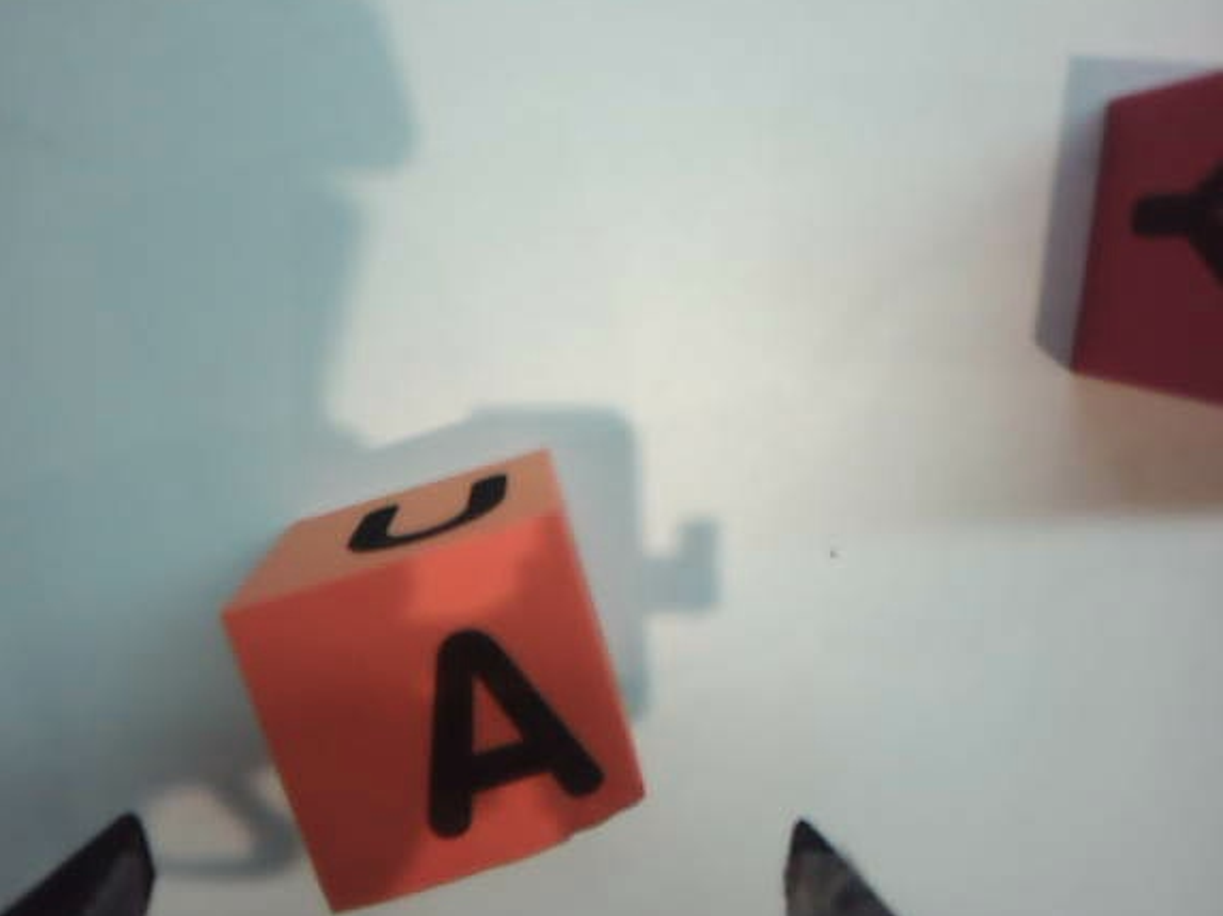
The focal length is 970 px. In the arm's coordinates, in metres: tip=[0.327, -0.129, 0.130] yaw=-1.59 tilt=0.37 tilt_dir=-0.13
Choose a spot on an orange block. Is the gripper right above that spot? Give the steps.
Orange block: at (430, 677)
Where the gripper would land: (481, 675)
Error right in the image ≈ -0.008 m
Error up in the image ≈ 0.000 m
Image right, in the arm's axes = (cos(yaw), sin(yaw)) = (cos(-1.59), sin(-1.59)) = (-0.019, -1.000)
Image up, in the arm's axes = (-sin(yaw), cos(yaw)) = (1.000, -0.019)
Move = error right × image right + error up × image up = -0.008 × (-0.019, -1.000) + 0.000 × (1.000, -0.019) = (0.000, 0.008) m
Goal = tip + move = (0.327, -0.129) + (0.000, 0.008) = (0.327, -0.121) m
Length of the move = √(0.000² + 0.008²) = 0.008 m
Lined up (within 0.02 m)? 0.008 < 0.02, so yes
